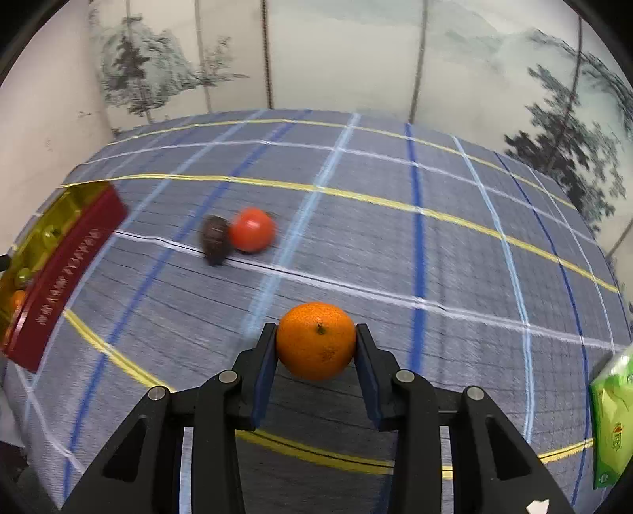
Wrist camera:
camera to the spot at (324, 318) distance pls
Measure in cm.
10.4 centimetres

camera to the spot at (308, 438) distance pls
Measure in cm.
10.6 centimetres

camera to the spot at (355, 78) distance pls
Measure in cm.
59.0 centimetres

